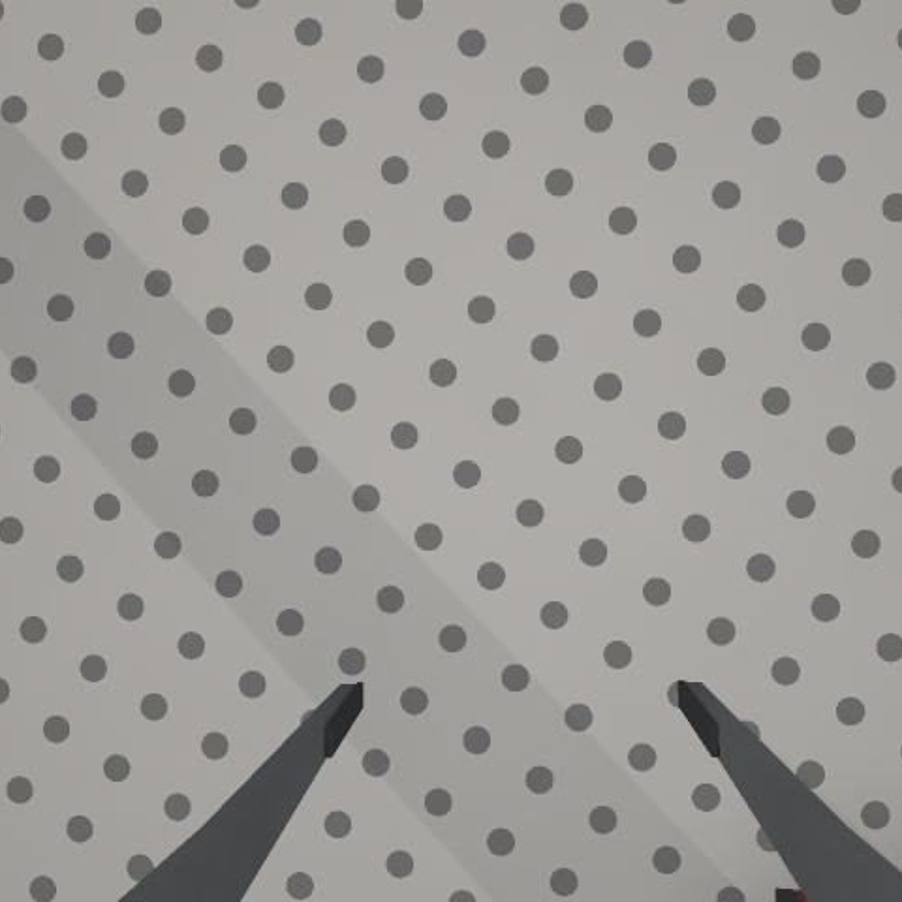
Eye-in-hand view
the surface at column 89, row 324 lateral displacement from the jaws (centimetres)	left by 12.8
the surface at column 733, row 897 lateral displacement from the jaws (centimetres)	right by 6.2
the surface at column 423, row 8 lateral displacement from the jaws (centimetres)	left by 2.8
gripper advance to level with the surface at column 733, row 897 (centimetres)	1.9
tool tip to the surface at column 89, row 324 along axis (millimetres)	18
